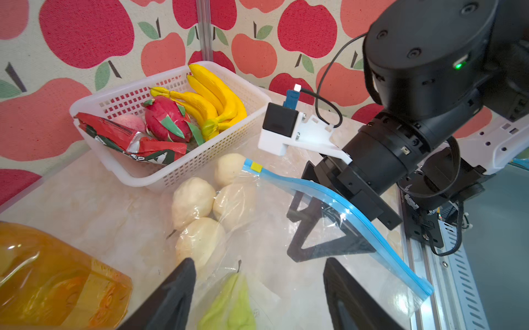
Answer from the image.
Q1. Suppose a laser rangefinder on the camera measures both. Which reflection returns later, the blue zip strip at pixel x=331, y=199 or the pale pears at pixel x=235, y=203?
a) the pale pears
b) the blue zip strip
A1. a) the pale pears

Q2. Would you disagree or agree that, from the camera's view, the pale pears at pixel x=235, y=203 is not on the gripper's left?
a) agree
b) disagree
A2. b) disagree

Q3. Assuming the lens faces south, is the pale pears at pixel x=235, y=203 west or east of the blue zip strip at pixel x=331, y=199?
a) west
b) east
A3. b) east

